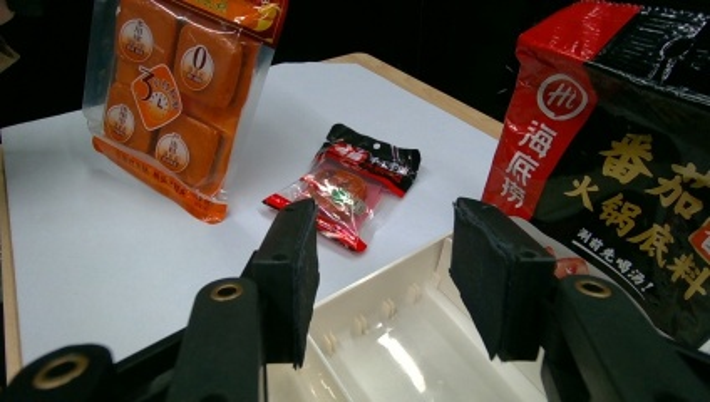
I'm trying to figure out if the point at <27, 193> or the point at <265, 309> is closer to the camera. Which?
A) the point at <27, 193>
B) the point at <265, 309>
B) the point at <265, 309>
What's the length of the vector from the point at <638, 178> to the point at <684, 141>?
A) 4.7 cm
B) 2.4 cm
C) 9.2 cm
B) 2.4 cm
Camera-to-point at <684, 141> range?
A) 54.4 cm
B) 28.4 cm
C) 14.8 cm
D) 7.7 cm
C) 14.8 cm
Compare the point at <638, 178> with the point at <317, 79>: which one is closer to the camera?
A) the point at <317, 79>
B) the point at <638, 178>
B) the point at <638, 178>
I want the one farther from the camera, the point at <536, 41> or the point at <41, 247>.
A) the point at <536, 41>
B) the point at <41, 247>
B) the point at <41, 247>
